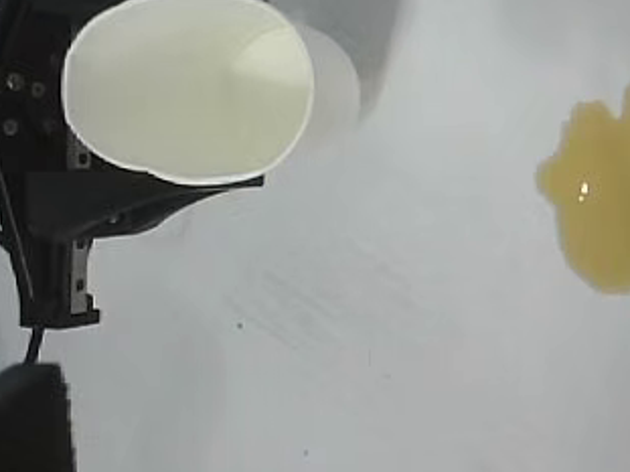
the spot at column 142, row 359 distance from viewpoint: 56.3 centimetres.
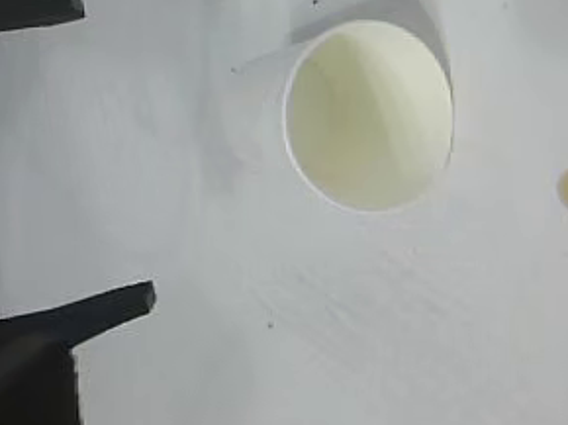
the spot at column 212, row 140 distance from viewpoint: 51.9 centimetres.
